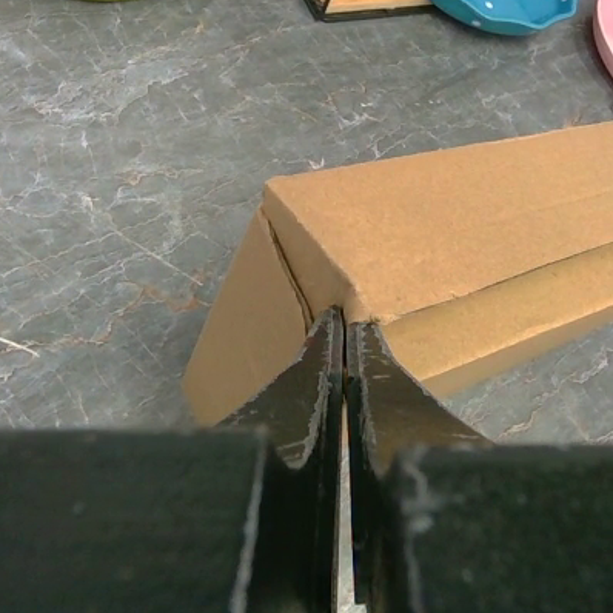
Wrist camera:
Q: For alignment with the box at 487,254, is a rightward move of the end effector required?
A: Yes
